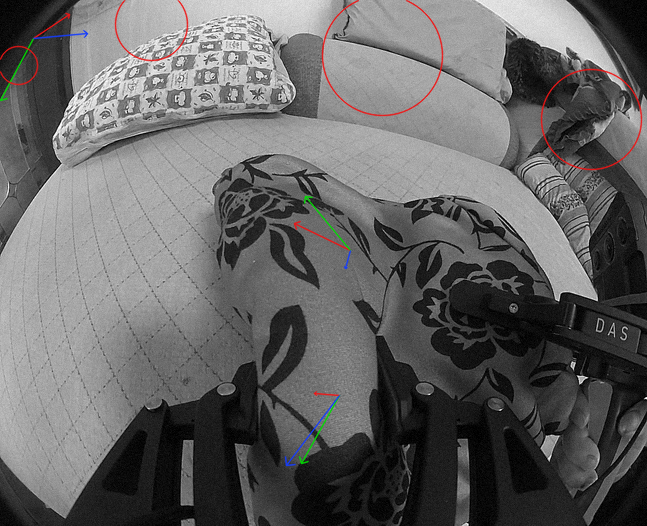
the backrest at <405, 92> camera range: 466 mm.
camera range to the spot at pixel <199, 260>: 199 mm.
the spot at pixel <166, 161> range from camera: 287 mm.
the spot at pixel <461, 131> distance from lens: 529 mm.
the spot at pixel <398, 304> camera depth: 134 mm.
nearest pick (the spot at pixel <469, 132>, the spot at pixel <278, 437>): The spot at pixel <278, 437>.
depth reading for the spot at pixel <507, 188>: 471 mm.
